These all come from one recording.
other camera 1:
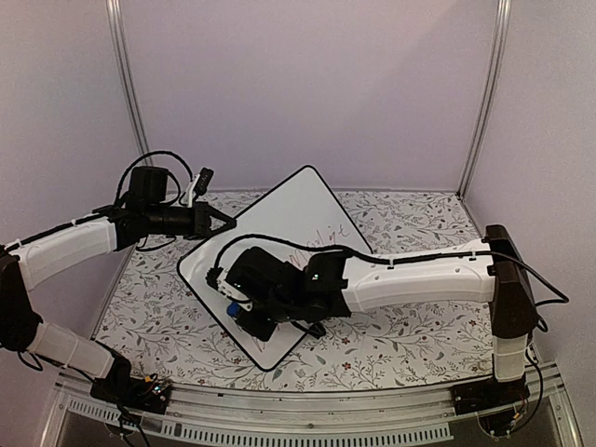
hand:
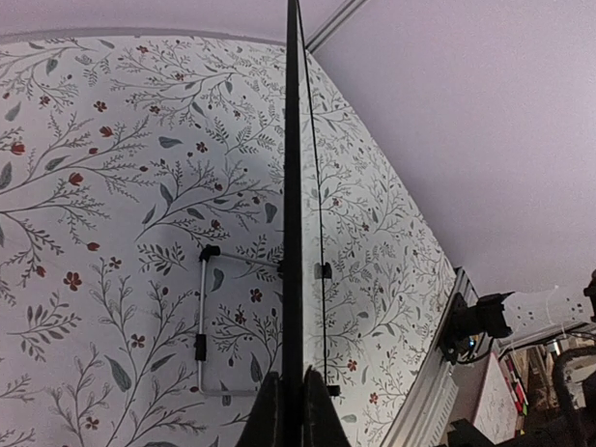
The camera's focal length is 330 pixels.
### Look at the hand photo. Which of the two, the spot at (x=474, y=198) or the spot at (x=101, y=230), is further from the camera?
the spot at (x=474, y=198)

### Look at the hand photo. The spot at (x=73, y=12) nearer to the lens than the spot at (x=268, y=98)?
yes

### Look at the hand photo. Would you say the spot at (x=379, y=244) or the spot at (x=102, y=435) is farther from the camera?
the spot at (x=379, y=244)

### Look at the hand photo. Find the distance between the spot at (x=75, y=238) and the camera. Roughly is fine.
10 inches

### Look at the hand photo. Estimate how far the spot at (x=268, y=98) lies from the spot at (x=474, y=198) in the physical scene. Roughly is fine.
21 inches

